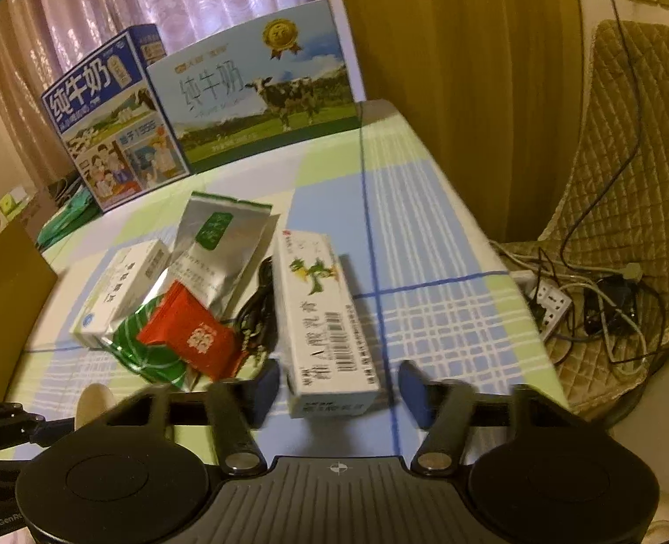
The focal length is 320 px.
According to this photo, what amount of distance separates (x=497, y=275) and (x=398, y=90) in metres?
0.462

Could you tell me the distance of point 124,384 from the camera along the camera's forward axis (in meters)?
0.210

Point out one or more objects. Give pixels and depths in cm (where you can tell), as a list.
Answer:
- long white box [326, 322]: 15.3 cm
- red sachet [190, 331]: 18.6 cm
- black cable [258, 305]

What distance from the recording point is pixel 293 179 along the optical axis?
0.367 m

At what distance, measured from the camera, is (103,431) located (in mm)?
51

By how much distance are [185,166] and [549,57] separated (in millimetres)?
726

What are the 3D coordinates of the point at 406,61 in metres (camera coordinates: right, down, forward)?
(0.125, -0.375, 0.485)

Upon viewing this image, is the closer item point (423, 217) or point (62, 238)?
point (423, 217)

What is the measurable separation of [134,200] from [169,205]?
143 millimetres

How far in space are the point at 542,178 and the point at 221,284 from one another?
747mm

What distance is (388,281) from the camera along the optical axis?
8.70 inches

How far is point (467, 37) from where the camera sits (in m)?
0.447

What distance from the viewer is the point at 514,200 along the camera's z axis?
0.689m

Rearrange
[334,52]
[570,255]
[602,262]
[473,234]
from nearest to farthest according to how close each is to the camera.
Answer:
[473,234] < [334,52] < [602,262] < [570,255]

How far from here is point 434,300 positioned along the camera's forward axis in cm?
20.0

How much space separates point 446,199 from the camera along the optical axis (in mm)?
271

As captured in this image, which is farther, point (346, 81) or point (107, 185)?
point (107, 185)

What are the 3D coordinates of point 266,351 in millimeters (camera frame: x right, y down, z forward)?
(-44, 50, 203)
